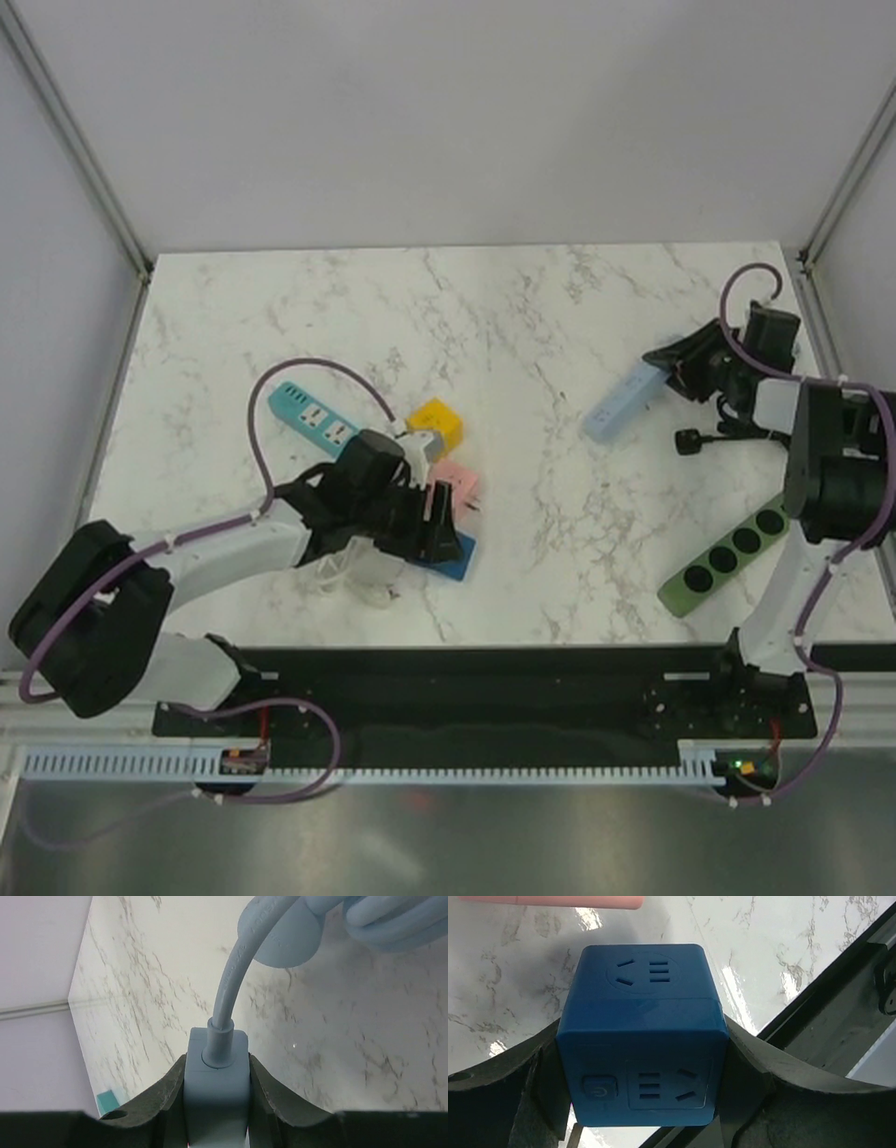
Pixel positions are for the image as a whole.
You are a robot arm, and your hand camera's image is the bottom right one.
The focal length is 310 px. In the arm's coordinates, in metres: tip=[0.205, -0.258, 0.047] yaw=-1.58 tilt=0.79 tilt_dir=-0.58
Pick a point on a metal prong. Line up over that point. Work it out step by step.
Metal prong: at (573, 1144)
Going straight down, the gripper lands at: (644, 1018)
Gap right in the image ≈ -0.032 m
Gap up in the image ≈ -0.079 m
Image right, in the arm's axes = (cos(yaw), sin(yaw)) = (cos(-1.58), sin(-1.58)) = (-0.009, -1.000)
Image up, in the arm's axes = (-sin(yaw), cos(yaw)) = (1.000, -0.009)
Move = gap right × image right + gap up × image up = -0.032 × (-0.009, -1.000) + (-0.079) × (1.000, -0.009) = (-0.079, 0.033) m
New position = tip + move = (0.205, -0.258) + (-0.079, 0.033) = (0.126, -0.225) m
Length of the move = √((-0.079)² + 0.033²) = 0.086 m
Lined up before moving (within 0.02 m)? 0.086 ≥ 0.02, so no
